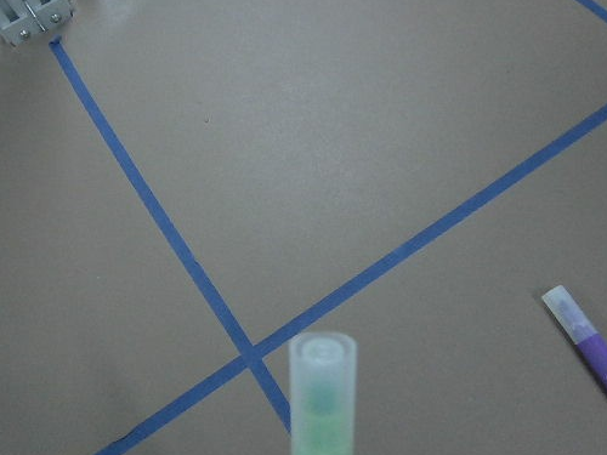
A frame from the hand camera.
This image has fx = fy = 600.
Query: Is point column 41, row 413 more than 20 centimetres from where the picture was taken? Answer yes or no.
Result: Yes.
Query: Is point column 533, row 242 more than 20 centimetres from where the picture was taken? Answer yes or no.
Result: Yes.
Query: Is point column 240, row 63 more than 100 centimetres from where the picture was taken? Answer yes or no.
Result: No.
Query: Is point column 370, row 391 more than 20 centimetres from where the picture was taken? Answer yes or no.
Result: Yes.
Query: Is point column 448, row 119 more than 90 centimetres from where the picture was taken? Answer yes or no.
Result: No.
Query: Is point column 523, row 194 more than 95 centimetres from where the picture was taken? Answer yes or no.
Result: No.
